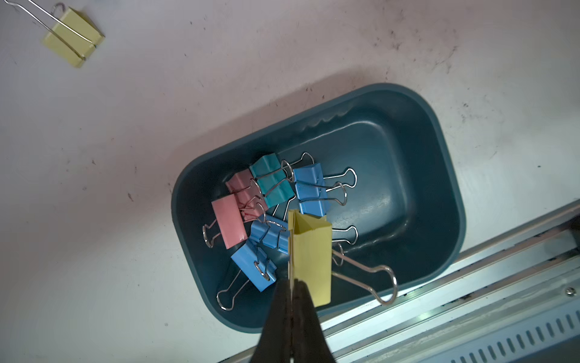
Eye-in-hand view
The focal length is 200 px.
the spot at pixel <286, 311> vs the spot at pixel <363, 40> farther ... the spot at pixel <363, 40>
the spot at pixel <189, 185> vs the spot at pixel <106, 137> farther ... the spot at pixel <106, 137>
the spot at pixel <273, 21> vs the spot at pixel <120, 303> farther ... the spot at pixel <120, 303>
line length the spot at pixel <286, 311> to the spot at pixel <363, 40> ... 0.250 meters
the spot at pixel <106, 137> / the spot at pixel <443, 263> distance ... 0.388 meters
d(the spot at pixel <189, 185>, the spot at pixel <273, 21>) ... 0.190 meters
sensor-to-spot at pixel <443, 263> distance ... 0.169 meters
